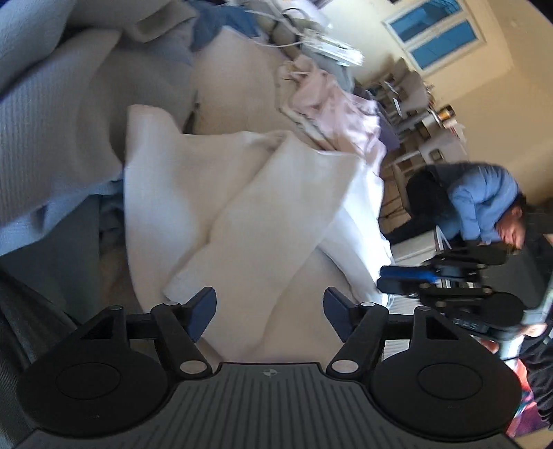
Input: Quick sanity check: the spot at [304, 72] more than 20 centimetres out from the camera?
Output: yes
Input: If you stretched a string from the spot at [465, 87] straight to the spot at [304, 72], how long would it be? Round it. Spell it out.
Output: four hundred eight centimetres
Input: Estimate how far from the lens the spot at [349, 39] is. Round it. Spell it out.
Output: two hundred fifty-eight centimetres
Input: In terms of distance to the camera, which is greater: the spot at [465, 251] or the spot at [391, 102]?
Output: the spot at [391, 102]
Input: Find out if the spot at [465, 87] is farther than 100 centimetres from the camera
Output: yes
